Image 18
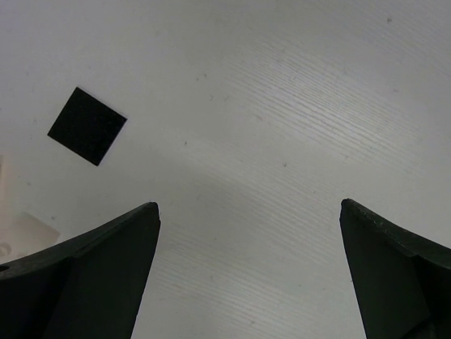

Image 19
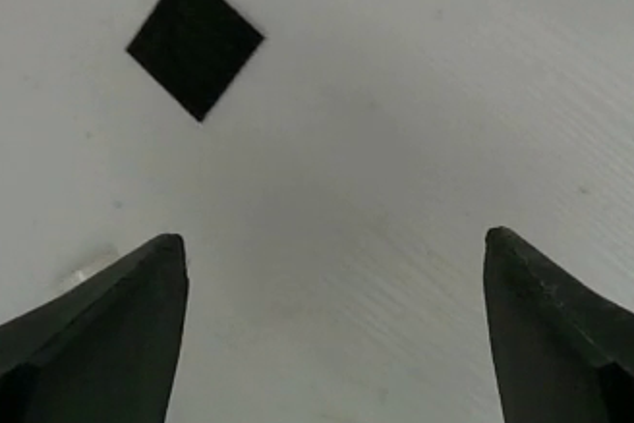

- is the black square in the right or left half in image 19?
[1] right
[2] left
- [2] left
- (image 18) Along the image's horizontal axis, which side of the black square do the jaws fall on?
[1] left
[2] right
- [2] right
